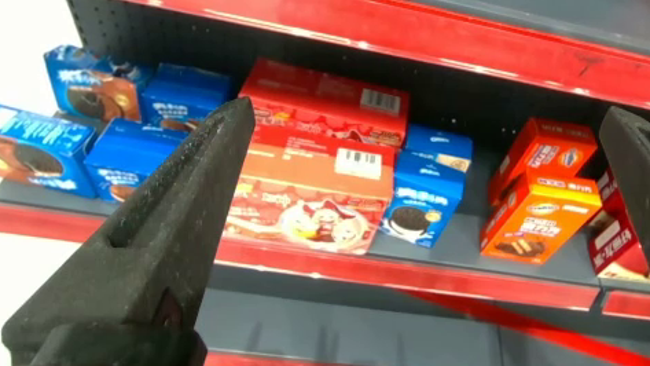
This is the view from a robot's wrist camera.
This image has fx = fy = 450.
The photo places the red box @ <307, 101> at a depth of 63 cm.
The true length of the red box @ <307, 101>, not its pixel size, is 23 cm.
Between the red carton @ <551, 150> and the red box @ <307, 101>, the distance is 36 cm.
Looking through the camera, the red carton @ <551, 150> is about 67 cm away.
